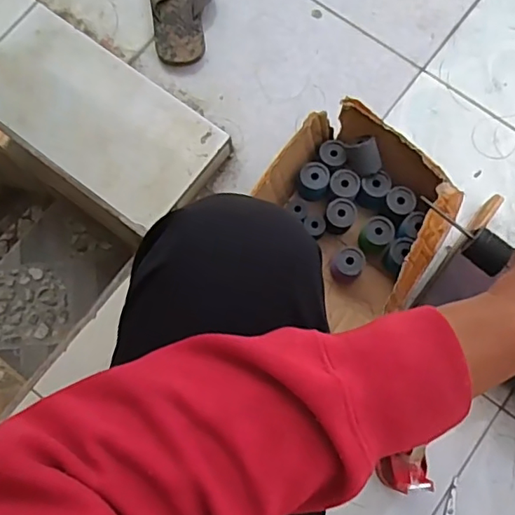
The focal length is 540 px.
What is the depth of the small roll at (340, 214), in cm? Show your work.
Opposite edges: (339, 197), (339, 235)
True size ≈ 5.7 cm
Size in the image = 235 − 197 = 38 px
Depth = focal length × true size ÷ size in the image = 540 × 5.7 ÷ 38 = 81.0 cm
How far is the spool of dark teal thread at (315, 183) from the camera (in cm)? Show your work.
Opposite edges: (313, 161), (313, 201)
True size ≈ 6.2 cm
Size in the image = 201 − 161 = 40 px
Depth = focal length × true size ÷ size in the image = 540 × 6.2 ÷ 40 = 83.7 cm
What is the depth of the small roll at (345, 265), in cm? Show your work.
Opposite edges: (347, 246), (347, 284)
True size ≈ 5.6 cm
Size in the image = 284 − 246 = 38 px
Depth = focal length × true size ÷ size in the image = 540 × 5.6 ÷ 38 = 79.6 cm
